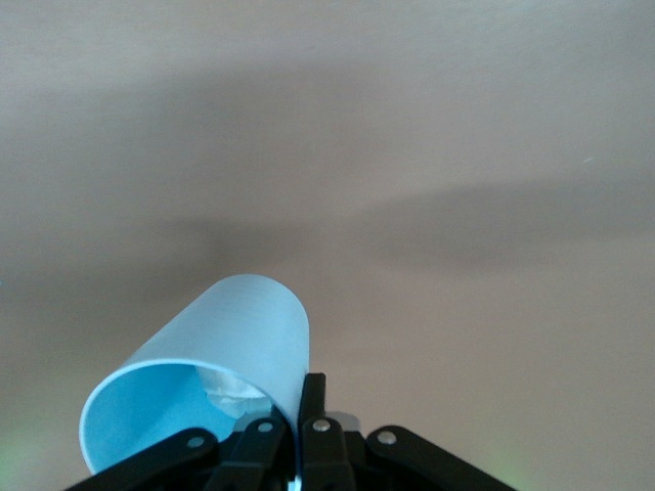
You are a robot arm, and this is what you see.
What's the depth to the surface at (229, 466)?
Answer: The depth is 9.1 centimeters.
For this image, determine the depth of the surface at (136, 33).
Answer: I'd estimate 25.3 centimeters.
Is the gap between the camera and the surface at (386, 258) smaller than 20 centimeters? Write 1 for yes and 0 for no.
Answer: 0
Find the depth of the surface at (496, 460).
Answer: Roughly 42.9 centimeters.
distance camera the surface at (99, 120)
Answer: About 28.1 centimeters.
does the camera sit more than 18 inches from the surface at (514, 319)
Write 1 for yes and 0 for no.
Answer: 0
